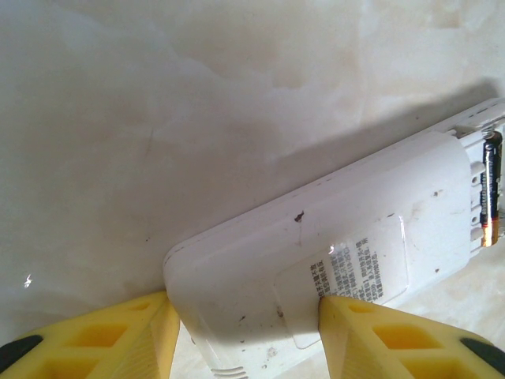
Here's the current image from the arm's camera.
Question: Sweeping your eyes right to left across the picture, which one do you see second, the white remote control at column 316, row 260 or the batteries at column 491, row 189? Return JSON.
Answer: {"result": "the white remote control"}

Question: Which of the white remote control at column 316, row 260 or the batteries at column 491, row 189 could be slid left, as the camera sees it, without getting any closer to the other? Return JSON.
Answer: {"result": "the white remote control"}

